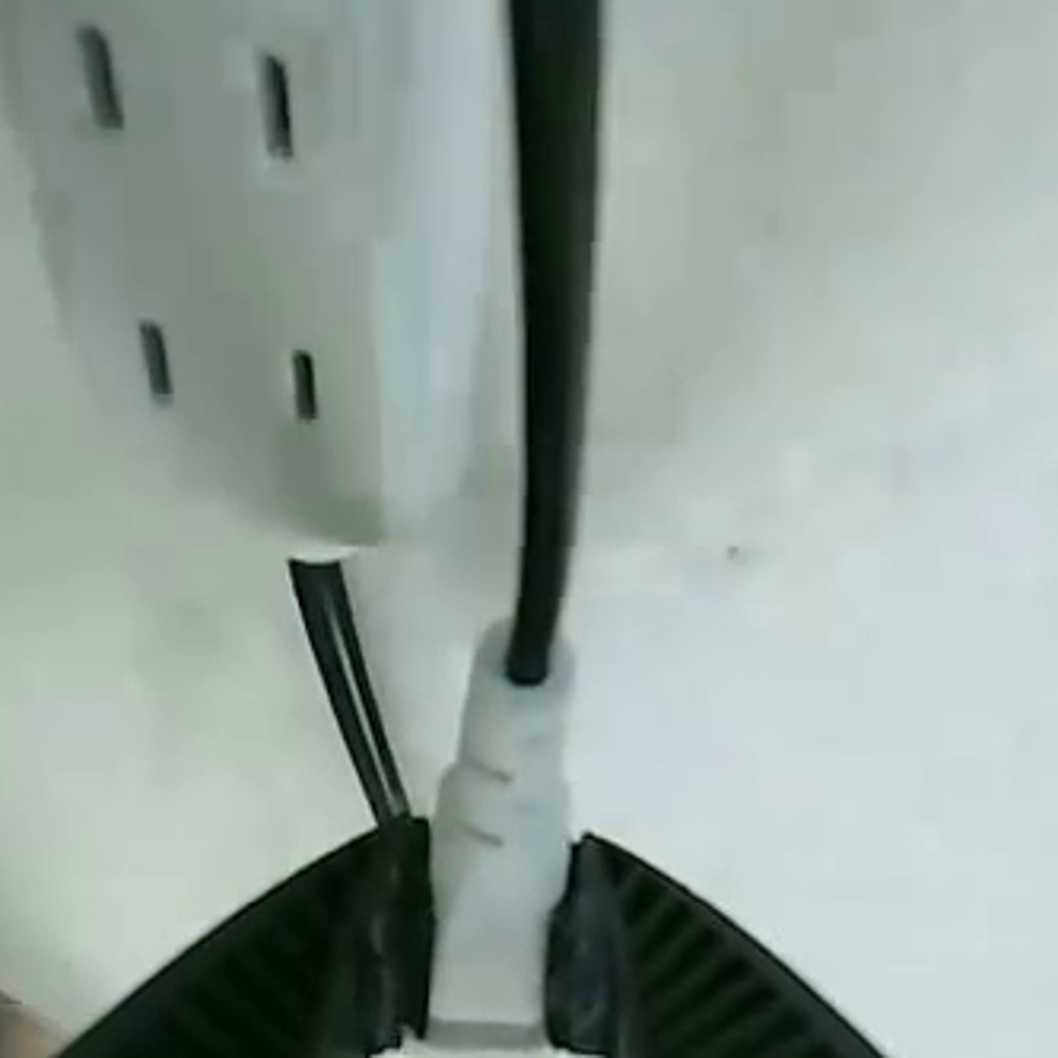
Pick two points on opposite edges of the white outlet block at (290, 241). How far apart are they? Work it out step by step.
Actual size ≈ 3.4 cm
Edge pixels: (46, 241), (490, 241)
Apparent size = 490 − 46 = 444 px
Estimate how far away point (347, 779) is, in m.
0.168
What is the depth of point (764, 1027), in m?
0.104
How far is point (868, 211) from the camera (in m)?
0.108
